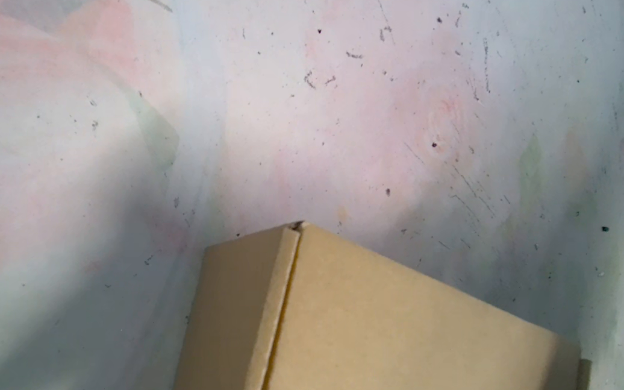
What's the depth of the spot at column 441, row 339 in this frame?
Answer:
approximately 134 millimeters
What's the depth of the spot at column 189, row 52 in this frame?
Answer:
approximately 152 millimeters
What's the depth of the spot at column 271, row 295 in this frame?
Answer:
approximately 102 millimeters
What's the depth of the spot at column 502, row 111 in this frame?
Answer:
approximately 294 millimeters
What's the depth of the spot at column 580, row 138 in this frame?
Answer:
approximately 364 millimeters
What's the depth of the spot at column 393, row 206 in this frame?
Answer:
approximately 218 millimeters
